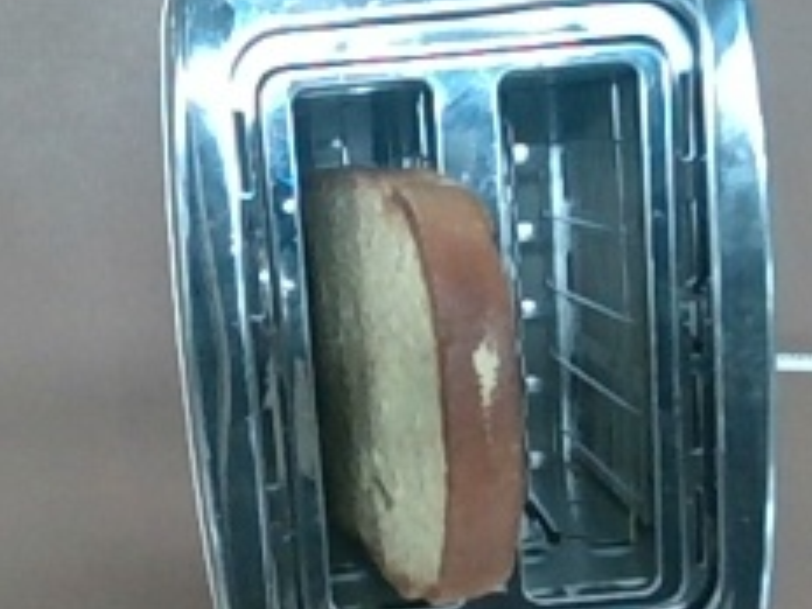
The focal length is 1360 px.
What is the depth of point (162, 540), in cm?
55.0
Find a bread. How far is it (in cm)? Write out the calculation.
Pixel: (418, 358)
Edge pixels: (402, 174), (433, 600)
Span in the image = sqrt((433 - 402)^2 + (600 - 174)^2) = 427 px
Real span: about 10.2 cm
Distance = focal length * real span / span in the image = 1360 * 10.2 / 427 = 32.5 cm
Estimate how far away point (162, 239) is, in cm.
52.9
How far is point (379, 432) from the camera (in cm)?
35.7
